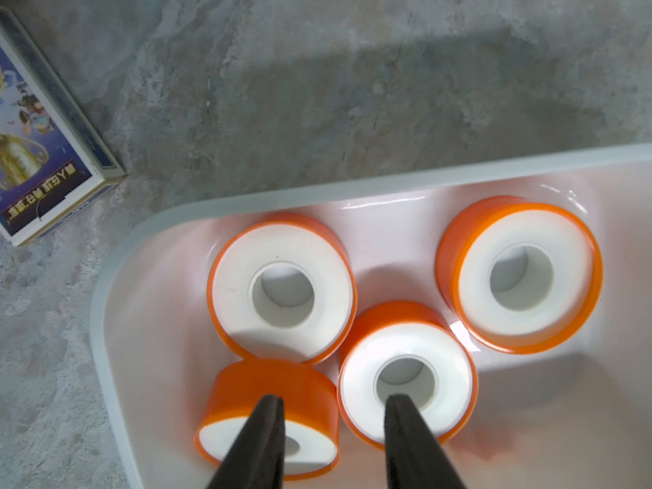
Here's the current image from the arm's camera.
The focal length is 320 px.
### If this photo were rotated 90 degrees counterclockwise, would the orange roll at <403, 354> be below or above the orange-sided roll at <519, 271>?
Below.

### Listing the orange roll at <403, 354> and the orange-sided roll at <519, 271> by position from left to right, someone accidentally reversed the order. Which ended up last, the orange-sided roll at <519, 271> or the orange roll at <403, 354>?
The orange roll.

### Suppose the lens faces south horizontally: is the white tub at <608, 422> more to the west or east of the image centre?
West.

